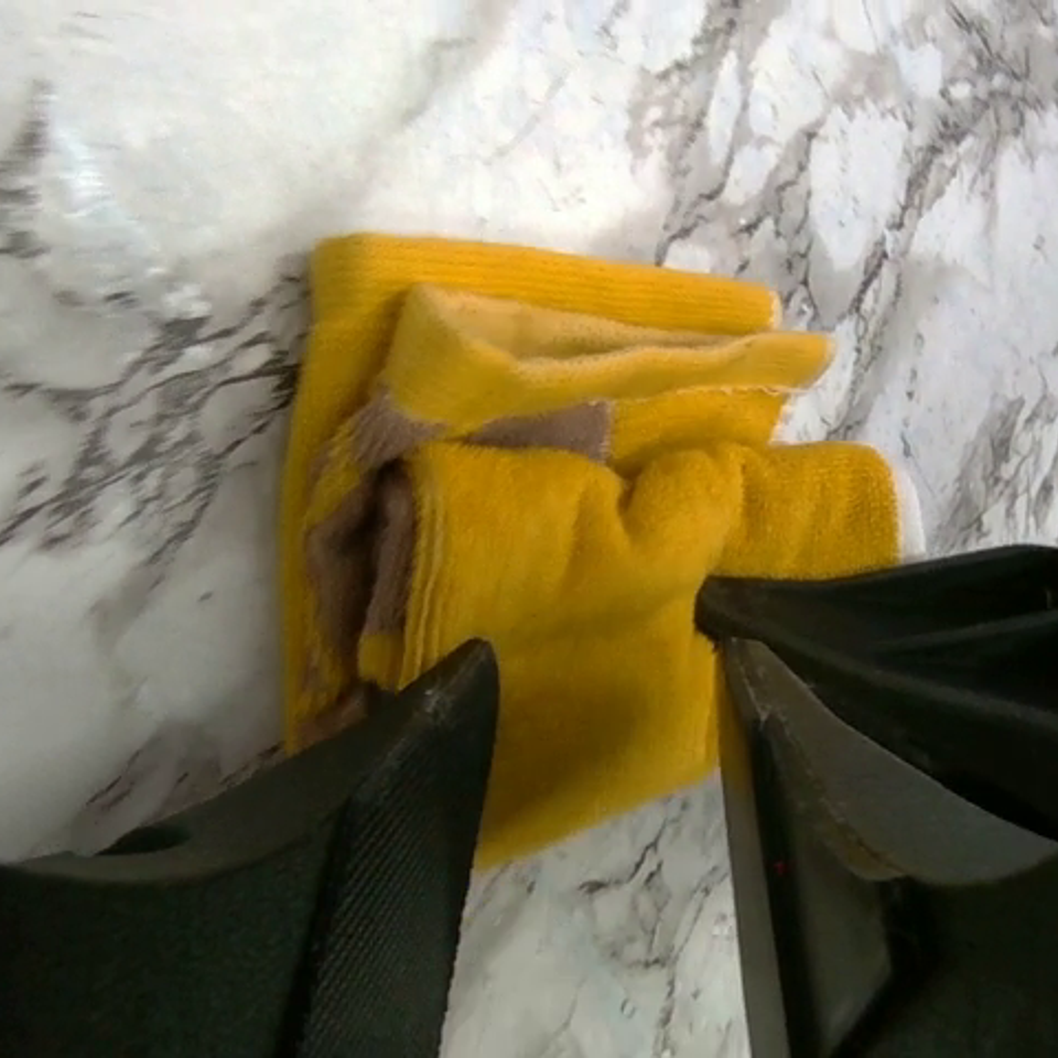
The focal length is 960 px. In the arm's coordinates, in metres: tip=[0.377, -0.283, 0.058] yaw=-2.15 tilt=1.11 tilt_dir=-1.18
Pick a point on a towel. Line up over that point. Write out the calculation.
Towel: at (541, 472)
Spot straight below the gripper: (519, 647)
Error right in the image ≈ 0.005 m
Error up in the image ≈ 0.029 m
Image right, in the arm's axes = (cos(yaw), sin(yaw)) = (cos(-2.15), sin(-2.15)) = (-0.547, -0.837)
Image up, in the arm's axes = (-sin(yaw), cos(yaw)) = (0.837, -0.547)
Move = error right × image right + error up × image up = 0.005 × (-0.547, -0.837) + 0.029 × (0.837, -0.547) = (0.022, -0.020) m
New position = tip + move = (0.377, -0.283) + (0.022, -0.020) = (0.399, -0.303) m
Length of the move = √(0.022² + (-0.020)²) = 0.030 m
Lined up already (within 0.02 m)? 0.030 ≥ 0.02, so no
